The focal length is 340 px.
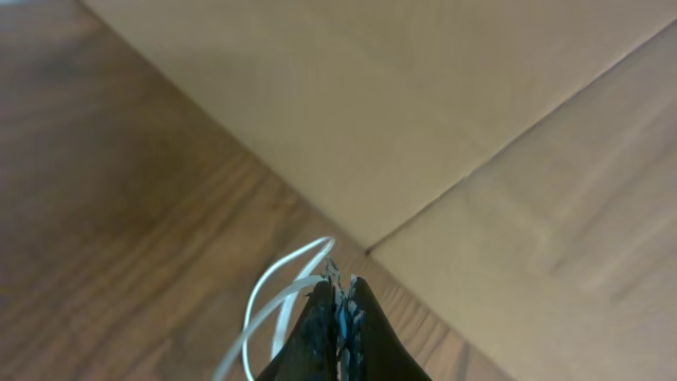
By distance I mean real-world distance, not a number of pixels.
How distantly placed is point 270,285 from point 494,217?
177mm

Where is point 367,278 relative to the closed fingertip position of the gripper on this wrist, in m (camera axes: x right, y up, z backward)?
(0.029, -0.047, -0.217)

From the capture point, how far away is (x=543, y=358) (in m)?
0.271

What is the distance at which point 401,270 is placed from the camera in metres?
0.307

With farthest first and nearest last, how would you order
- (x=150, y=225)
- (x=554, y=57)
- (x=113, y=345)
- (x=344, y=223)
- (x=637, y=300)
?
(x=344, y=223) > (x=150, y=225) > (x=113, y=345) > (x=637, y=300) > (x=554, y=57)

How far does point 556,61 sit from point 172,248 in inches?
10.68

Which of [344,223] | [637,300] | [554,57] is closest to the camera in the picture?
[554,57]

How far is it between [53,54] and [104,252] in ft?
0.655

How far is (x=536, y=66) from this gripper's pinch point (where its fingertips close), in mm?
130

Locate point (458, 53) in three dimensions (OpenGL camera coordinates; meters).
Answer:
(0.057, 0.063, -0.158)

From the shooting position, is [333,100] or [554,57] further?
[333,100]

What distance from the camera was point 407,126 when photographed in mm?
203

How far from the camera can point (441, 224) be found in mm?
240

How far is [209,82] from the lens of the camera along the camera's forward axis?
0.968 feet

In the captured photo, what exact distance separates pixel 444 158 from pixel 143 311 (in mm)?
230

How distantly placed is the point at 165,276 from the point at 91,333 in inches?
2.17

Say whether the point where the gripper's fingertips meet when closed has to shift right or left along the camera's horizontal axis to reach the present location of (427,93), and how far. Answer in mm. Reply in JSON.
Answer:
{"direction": "right", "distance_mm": 49}

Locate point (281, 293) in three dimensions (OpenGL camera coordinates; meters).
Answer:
(-0.044, -0.085, -0.280)

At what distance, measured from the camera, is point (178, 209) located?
283 mm

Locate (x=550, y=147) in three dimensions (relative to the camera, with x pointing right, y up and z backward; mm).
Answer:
(103, 20, -163)

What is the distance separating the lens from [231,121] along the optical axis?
0.319 m

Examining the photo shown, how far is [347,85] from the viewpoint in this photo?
0.686 ft

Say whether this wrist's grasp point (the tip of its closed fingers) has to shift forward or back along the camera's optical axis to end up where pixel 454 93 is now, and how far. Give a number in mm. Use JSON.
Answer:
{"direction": "forward", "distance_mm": 77}

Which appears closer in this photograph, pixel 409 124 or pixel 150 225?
pixel 409 124

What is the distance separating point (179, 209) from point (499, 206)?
24.1 cm

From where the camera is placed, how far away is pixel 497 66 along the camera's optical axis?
15.2 cm

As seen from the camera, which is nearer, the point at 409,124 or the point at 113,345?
the point at 409,124
